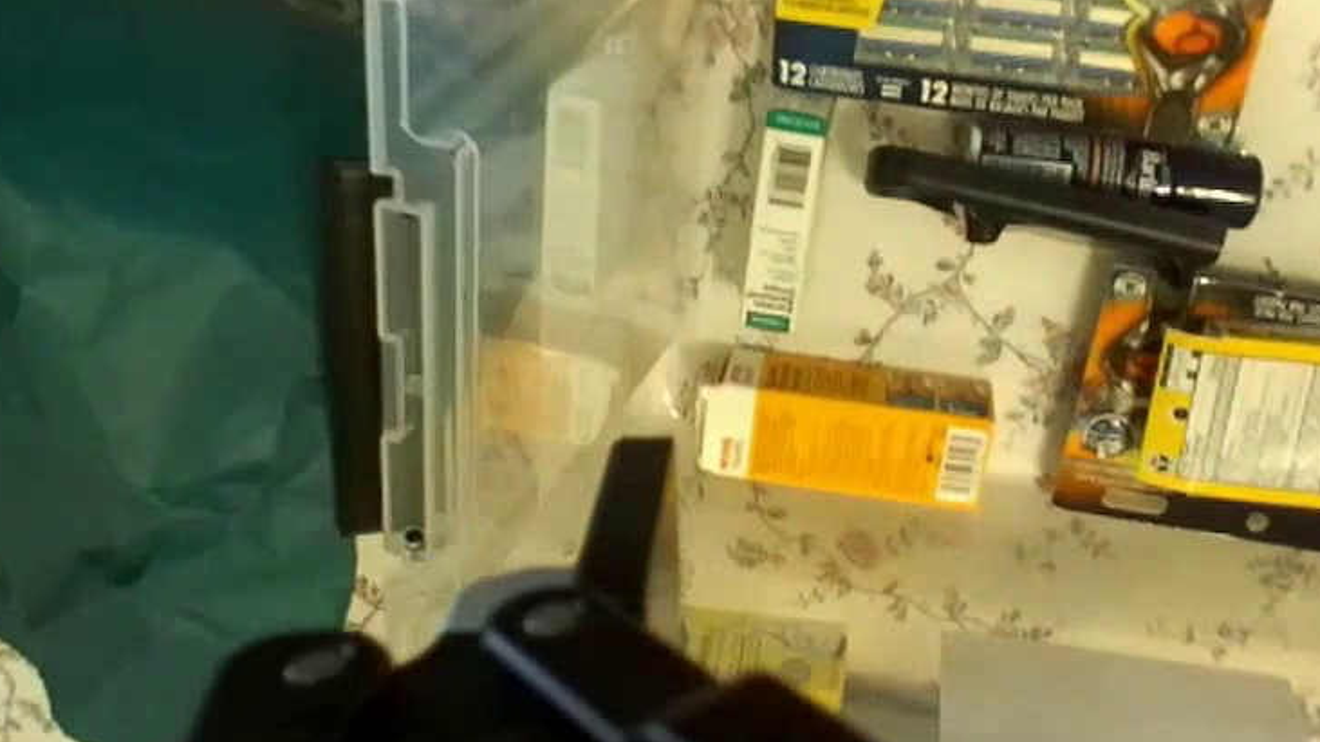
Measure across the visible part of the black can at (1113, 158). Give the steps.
True size ≈ 12.5 cm
Endpoints: (976, 124), (1260, 196)
Size in pixels = sqrt((1260 - 976)^2 + (196 - 124)^2) = 293 px
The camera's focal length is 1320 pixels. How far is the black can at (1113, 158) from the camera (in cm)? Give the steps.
Depth = focal length * true size / size in pixels = 1320 * 12.5 / 293 = 56.3 cm
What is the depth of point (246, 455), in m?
0.411
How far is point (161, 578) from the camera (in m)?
0.420
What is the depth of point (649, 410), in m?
0.664
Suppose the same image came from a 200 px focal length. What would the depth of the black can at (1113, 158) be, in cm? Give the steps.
Depth = focal length * true size / size in pixels = 200 * 12.5 / 293 = 8.5 cm
